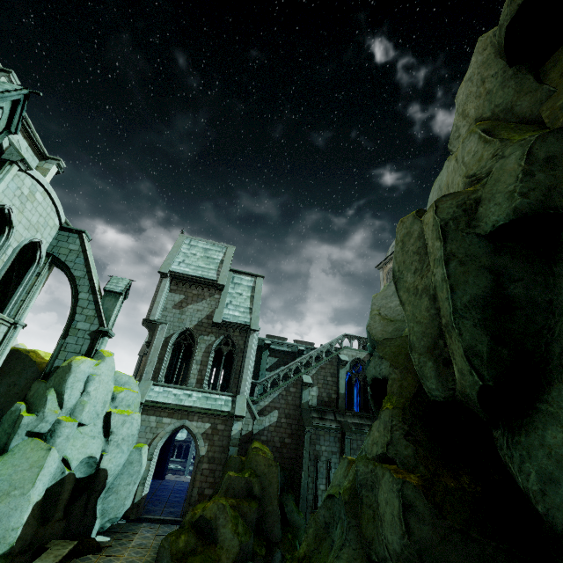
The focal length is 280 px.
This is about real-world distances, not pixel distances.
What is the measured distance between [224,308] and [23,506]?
15594 mm

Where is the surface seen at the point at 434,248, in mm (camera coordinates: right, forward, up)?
(3605, 6648, 779)

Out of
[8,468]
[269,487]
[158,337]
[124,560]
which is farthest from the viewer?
[158,337]

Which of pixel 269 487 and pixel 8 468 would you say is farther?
pixel 269 487

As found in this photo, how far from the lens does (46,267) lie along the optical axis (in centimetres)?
1670

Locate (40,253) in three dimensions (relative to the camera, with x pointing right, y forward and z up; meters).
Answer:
(-14.12, 16.52, 1.63)

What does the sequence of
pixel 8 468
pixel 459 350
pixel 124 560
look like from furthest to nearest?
pixel 124 560 → pixel 8 468 → pixel 459 350

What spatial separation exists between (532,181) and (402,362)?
604 centimetres

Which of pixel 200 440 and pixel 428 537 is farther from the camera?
pixel 200 440

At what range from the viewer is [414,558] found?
5.68m

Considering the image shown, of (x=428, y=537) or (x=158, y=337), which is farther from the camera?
(x=158, y=337)

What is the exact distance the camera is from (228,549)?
1227 cm

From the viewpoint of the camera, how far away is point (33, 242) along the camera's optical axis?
53.3ft

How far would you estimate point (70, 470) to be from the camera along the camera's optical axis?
12617 mm

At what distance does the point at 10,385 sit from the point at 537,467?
21065 mm

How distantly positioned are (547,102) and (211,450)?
73.4ft

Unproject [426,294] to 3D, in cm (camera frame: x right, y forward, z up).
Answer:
(371, 722, -33)

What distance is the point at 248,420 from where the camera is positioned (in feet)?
67.7

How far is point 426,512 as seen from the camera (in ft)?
19.3

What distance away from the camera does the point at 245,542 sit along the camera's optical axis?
12.8m

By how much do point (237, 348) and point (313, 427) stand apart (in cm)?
818

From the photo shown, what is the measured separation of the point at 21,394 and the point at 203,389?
1008 cm

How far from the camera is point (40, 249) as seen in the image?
16469mm
